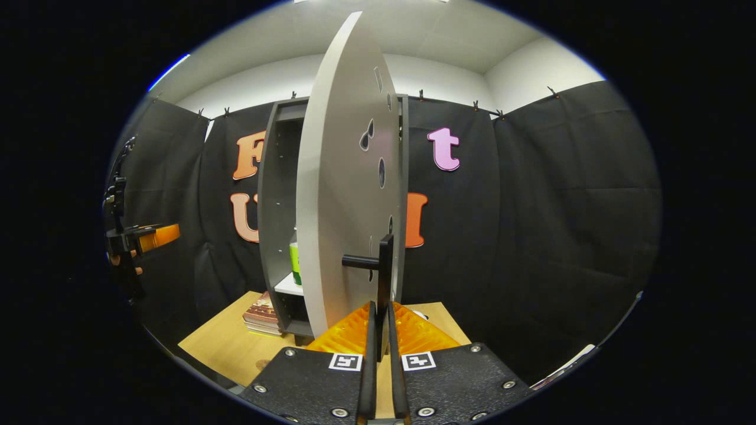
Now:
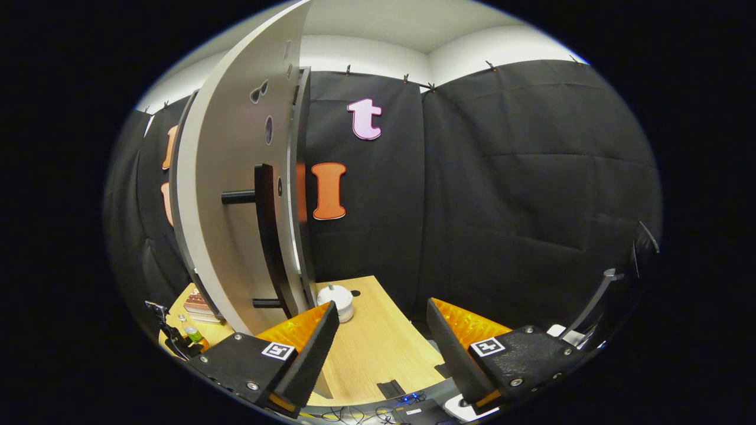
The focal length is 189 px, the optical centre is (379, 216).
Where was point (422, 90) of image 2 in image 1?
[491, 117]
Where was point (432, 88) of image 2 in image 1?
[500, 115]
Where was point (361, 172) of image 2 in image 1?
[441, 203]
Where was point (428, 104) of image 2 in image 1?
[499, 133]
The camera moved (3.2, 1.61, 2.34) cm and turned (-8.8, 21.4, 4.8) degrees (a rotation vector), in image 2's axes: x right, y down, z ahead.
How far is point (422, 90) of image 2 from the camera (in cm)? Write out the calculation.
In image 1: (491, 117)
Lens distortion: too large to triangulate
Depth by eye ≈ 103.8 cm
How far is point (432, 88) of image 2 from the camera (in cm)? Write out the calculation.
In image 1: (500, 115)
Lens distortion: too large to triangulate
Depth by eye ≈ 99.4 cm
